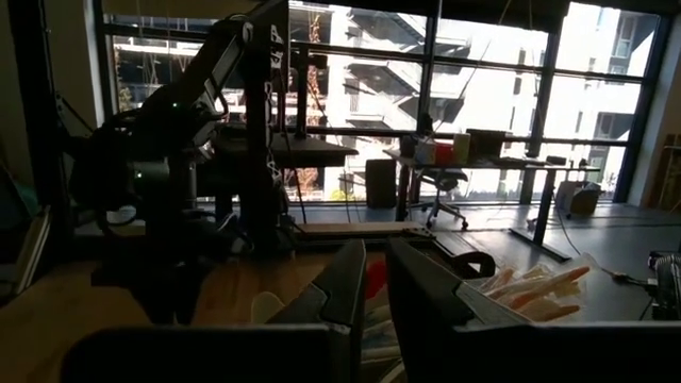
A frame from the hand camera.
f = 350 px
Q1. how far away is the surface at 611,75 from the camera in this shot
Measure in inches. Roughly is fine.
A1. I'd say 159 inches.

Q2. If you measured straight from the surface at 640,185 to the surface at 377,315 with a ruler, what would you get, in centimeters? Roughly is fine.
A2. They're about 542 centimeters apart.

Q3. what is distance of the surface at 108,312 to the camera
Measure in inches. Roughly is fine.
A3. Roughly 19 inches.

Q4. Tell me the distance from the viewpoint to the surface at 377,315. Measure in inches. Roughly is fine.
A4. 15 inches.

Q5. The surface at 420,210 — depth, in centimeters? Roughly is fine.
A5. Depth: 366 centimeters.

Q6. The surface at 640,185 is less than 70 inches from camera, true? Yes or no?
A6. No.

